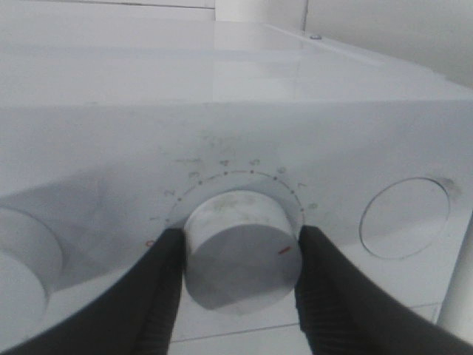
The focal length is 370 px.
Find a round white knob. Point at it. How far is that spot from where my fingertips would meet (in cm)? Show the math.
Where the fingertips would meet: pixel (237, 259), depth ~ 12.0 cm
Round white knob: pixel (240, 248), depth ~ 10.5 cm
Ahead = object depth - fingertip depth = 10.5 - 12.0 = -1.5 cm
Right of the fingertips ~ 0.1 cm
Down from the fingertips ~ -0.7 cm
Total distance = sqrt(ahead**2 + right**2 + down**2) = sqrt((-1.5)**2 + 0.1**2 + (-0.7)**2) = 1.7 cm
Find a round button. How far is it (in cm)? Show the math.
Location: (404, 217)
Edge pixels: (363, 246), (446, 191)
Size in the image = sqrt((446 - 363)**2 + (246 - 191)**2) = 100 px
Actual size ~ 3.5 cm
Depth = focal length * actual size / size in the image = 370 * 3.5 / 100 = 12.9 cm
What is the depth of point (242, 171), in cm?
11.5
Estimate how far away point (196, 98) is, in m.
0.11
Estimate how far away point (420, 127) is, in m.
0.12
